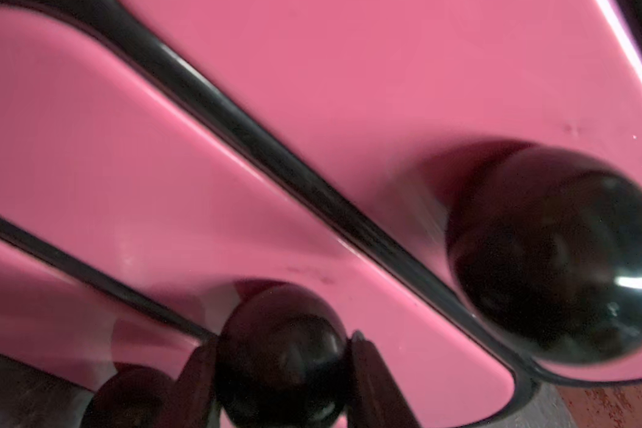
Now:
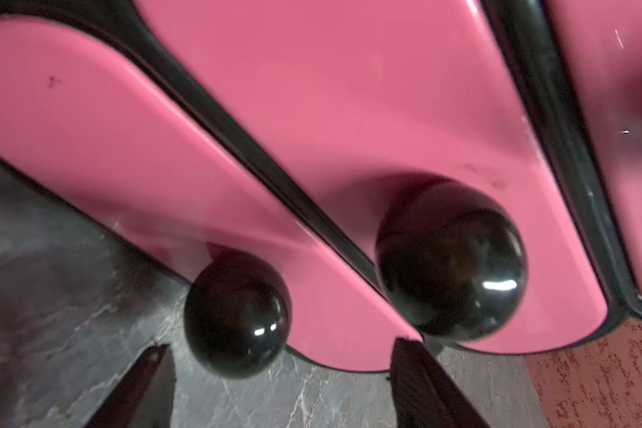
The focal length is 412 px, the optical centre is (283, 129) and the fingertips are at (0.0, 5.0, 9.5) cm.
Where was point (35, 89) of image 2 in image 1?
out of view
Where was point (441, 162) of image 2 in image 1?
[263, 268]
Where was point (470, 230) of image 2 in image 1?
[290, 336]
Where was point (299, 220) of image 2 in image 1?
[170, 325]
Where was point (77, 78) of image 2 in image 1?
out of view
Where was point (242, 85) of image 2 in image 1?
[60, 221]
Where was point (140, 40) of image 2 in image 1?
out of view
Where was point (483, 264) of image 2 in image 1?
[302, 368]
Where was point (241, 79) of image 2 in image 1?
[58, 221]
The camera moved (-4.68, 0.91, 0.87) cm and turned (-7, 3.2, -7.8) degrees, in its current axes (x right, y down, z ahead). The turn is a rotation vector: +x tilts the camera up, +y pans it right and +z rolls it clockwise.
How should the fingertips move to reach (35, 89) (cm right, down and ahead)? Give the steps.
In image 1: out of view, so can't triangulate
Depth by eye ≈ 8.6 cm
Right of the camera = (x − centre x) × depth ÷ focal length = (35 − 283) × 8.6 ÷ 412 = -5.2 cm
Down from the camera = (y − centre y) × depth ÷ focal length = (89 − 129) × 8.6 ÷ 412 = -0.8 cm
Offset = (right, down, depth) − fingertips = (-5.2, -0.8, 8.6) − (0.0, 5.0, 9.5) = (-5.2, -5.8, -0.9) cm
Would closing now pinch that exact spot? no
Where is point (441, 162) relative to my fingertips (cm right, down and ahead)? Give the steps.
In image 1: (263, 268)
Lens distortion: small
Corrected for the turn = (263, 268) rotated by (7, -3.2, 7.8) degrees = (226, 209)
Disparity in x = 226 − 441 = -215 px
Pixels from centre = 226 − 283 = -57 px
Depth = (focal length × move right − pixels from centre × move ahead) ÷ disparity = (412 × (-4.68) − (-57) × 0.87) ÷ (-215) = (-1928.16 − (-49.59)) ÷ (-215) = -1878.57 ÷ (-215) = 8.7 cm
Right of the camera = (x − centre x) × depth ÷ focal length = (441 − 283) × 8.7 ÷ 412 = 3.3 cm
Down from the camera = (y − centre y) × depth ÷ focal length = (162 − 129) × 8.7 ÷ 412 = 0.7 cm
Offset = (right, down, depth) − fingertips = (3.3, 0.7, 8.7) − (0.0, 5.0, 9.5) = (3.3, -4.3, -0.8) cm
Would closing now pinch that exact spot? no
